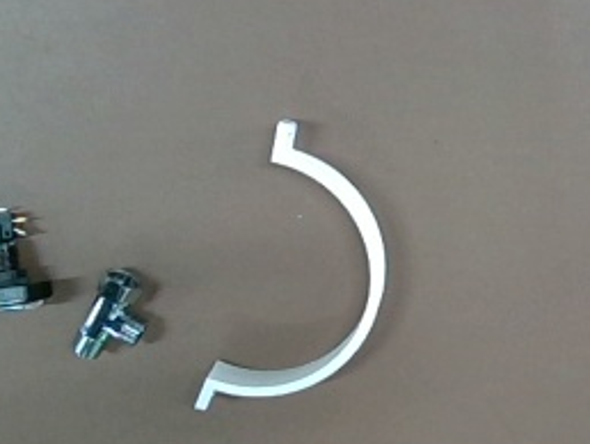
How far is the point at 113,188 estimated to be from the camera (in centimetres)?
59.6

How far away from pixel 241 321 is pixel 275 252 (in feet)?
0.168

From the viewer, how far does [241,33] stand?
561 mm

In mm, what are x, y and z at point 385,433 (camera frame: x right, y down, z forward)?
(61, 139, 594)

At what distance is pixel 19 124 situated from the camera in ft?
1.965

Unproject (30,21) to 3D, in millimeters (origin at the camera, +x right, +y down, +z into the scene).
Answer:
(-163, -127, 585)

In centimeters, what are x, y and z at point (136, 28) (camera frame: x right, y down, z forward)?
(-9.8, -12.2, 57.3)

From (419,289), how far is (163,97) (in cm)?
20.3

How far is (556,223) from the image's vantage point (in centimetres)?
54.6

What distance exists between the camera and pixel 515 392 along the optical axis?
1.879 feet

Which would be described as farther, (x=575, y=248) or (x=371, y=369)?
(x=371, y=369)

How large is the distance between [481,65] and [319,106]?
0.105 meters

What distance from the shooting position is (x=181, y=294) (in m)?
0.601

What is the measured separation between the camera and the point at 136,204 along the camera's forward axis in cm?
59.5

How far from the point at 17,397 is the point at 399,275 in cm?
26.6

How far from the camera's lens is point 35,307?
24.41 inches

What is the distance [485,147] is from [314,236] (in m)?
0.124

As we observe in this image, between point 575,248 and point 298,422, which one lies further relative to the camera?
point 298,422

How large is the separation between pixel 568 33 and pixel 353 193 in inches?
6.58

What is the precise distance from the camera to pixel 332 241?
576 mm
